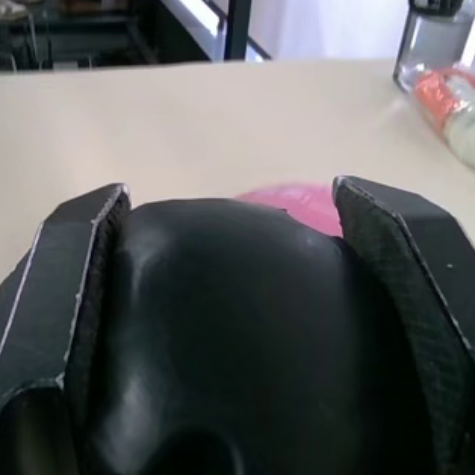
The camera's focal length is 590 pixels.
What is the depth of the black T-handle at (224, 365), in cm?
6.9
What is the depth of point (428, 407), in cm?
6.5
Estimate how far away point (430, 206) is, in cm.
7.8
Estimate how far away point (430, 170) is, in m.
0.661
